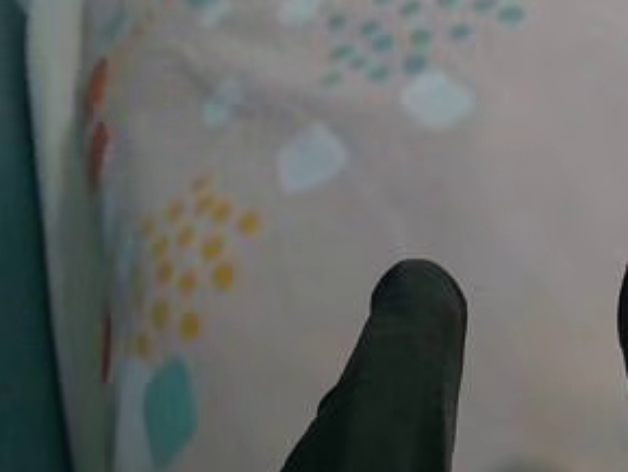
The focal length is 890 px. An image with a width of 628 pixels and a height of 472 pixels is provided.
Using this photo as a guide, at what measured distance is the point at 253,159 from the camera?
0.822 ft

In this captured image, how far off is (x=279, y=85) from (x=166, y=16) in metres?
0.082

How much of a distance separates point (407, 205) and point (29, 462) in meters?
0.212

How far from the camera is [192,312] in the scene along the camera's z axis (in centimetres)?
24.2

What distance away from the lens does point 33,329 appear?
1.412ft

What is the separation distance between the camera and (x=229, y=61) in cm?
28.4

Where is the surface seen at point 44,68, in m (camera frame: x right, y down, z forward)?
(-0.181, -0.115, 0.634)

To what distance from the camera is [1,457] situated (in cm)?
33.1

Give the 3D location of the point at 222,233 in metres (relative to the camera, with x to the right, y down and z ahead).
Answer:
(-0.024, -0.001, 0.243)

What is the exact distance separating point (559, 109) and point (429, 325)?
14.0 cm

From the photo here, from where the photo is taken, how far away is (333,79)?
0.827 ft

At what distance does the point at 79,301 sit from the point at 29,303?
2.2cm

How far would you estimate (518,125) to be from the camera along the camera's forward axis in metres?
0.214

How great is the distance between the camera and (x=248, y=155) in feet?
0.830

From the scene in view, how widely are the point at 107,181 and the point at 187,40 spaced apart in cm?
5.5

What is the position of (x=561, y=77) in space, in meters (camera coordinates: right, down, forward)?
(0.064, -0.041, 0.221)

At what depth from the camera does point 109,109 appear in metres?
0.330
